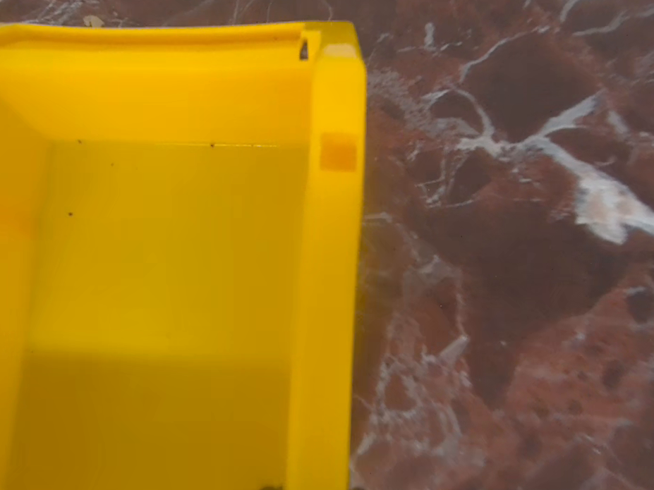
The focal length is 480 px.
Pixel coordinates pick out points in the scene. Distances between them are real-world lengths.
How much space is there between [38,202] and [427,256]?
0.14m

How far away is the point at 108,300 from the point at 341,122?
111mm

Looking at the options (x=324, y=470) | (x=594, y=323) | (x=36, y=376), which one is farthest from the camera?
(x=594, y=323)

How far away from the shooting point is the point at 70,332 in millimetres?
156

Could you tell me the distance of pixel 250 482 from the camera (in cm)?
15.2

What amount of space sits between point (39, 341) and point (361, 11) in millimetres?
167

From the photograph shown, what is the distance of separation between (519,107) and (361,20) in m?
0.07

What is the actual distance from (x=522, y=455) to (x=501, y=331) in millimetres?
40

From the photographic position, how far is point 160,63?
0.426 ft

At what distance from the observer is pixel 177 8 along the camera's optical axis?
0.654 ft

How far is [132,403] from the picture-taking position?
0.508 feet

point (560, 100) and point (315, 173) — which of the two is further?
point (560, 100)

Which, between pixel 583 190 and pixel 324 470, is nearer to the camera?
pixel 324 470

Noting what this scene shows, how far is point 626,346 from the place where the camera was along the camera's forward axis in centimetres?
17.2

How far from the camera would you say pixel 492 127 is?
18.5cm

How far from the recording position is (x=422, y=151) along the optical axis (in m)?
0.18

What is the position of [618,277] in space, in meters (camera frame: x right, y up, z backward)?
(0.104, -0.011, -0.176)

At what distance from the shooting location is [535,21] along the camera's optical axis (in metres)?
0.19

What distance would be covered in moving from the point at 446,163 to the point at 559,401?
8.9 cm

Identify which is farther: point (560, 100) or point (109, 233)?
point (560, 100)

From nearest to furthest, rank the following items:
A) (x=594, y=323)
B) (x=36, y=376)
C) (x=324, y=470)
(x=324, y=470) → (x=36, y=376) → (x=594, y=323)

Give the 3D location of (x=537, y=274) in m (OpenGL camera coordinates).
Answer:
(0.076, -0.010, -0.177)

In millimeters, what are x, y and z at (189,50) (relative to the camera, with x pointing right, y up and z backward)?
(-38, 49, -127)
